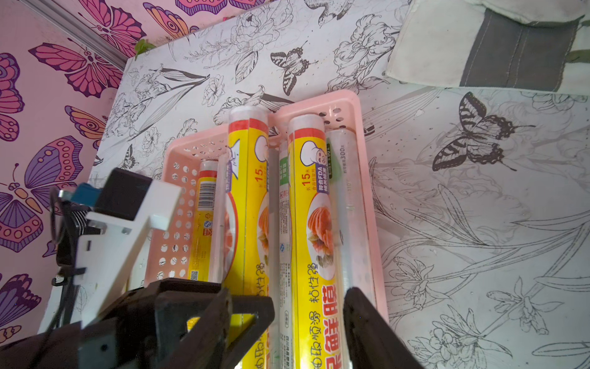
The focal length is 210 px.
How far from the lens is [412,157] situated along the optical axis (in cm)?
24.3

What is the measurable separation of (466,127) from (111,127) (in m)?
0.721

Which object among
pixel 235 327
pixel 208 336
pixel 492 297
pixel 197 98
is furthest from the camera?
pixel 197 98

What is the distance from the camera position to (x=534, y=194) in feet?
0.649

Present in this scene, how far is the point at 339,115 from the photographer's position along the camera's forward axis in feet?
0.717

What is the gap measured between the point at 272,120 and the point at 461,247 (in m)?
0.222

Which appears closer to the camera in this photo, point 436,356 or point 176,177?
point 436,356

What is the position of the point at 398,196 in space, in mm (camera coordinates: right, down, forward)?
(115, 12, 238)

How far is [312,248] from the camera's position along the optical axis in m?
0.178

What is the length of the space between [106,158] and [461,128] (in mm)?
689

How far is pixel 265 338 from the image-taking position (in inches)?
6.48

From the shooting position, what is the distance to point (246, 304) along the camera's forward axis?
0.457 ft

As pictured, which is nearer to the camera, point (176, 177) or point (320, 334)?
point (320, 334)

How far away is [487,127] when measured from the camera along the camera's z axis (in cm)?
22.4

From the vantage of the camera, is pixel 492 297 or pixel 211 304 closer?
pixel 211 304

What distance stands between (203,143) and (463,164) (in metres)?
0.300

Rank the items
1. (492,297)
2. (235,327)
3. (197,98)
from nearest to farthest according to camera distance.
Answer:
(235,327), (492,297), (197,98)

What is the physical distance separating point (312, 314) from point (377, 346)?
0.108m

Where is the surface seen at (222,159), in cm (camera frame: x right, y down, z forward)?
(-10.2, -3.2, 29.1)

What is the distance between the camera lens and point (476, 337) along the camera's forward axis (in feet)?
0.618

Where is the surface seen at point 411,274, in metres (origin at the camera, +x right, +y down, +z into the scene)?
(0.117, 0.084, 0.216)

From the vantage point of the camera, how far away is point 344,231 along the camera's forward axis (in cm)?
20.8

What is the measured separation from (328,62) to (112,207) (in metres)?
0.315
